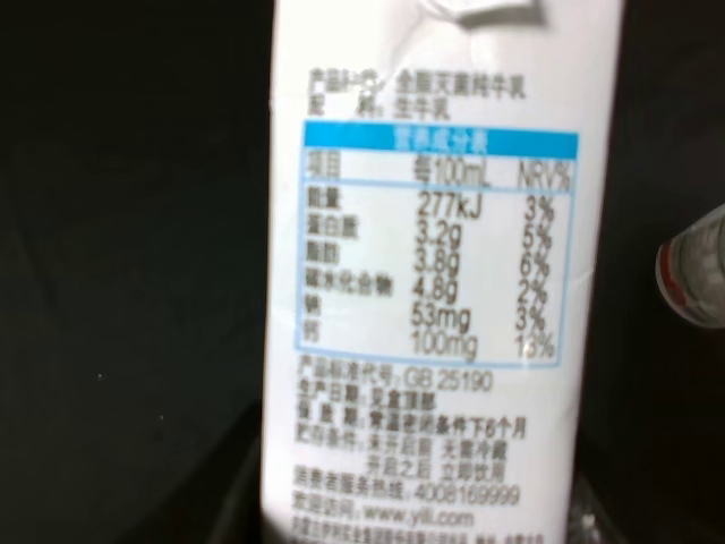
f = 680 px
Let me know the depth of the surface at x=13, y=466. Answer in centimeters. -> 37.0cm.
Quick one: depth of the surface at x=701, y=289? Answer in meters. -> 0.283m.
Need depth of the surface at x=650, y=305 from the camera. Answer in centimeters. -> 34.2cm.
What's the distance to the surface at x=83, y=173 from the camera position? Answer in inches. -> 15.1in.
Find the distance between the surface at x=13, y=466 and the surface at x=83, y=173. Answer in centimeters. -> 16.2cm.
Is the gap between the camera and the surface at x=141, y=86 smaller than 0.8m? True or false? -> True.
